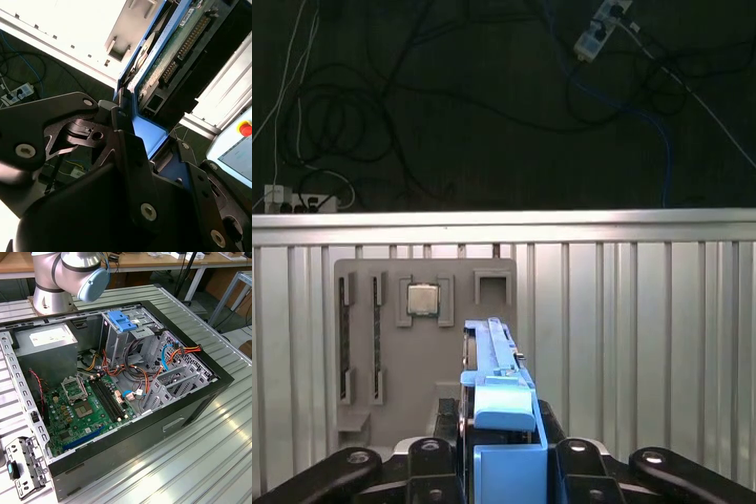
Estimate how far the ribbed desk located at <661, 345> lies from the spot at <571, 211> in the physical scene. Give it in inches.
Approx. 8 inches.
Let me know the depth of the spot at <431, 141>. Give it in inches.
Approx. 52 inches.
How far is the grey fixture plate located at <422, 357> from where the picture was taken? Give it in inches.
Approx. 18 inches.
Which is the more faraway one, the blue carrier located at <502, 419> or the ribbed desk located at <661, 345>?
The ribbed desk.
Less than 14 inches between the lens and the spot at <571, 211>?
No.
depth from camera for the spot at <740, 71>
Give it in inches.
Approx. 54 inches.
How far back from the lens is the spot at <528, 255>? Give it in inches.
Approx. 19 inches.
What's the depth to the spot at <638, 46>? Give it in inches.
Approx. 53 inches.
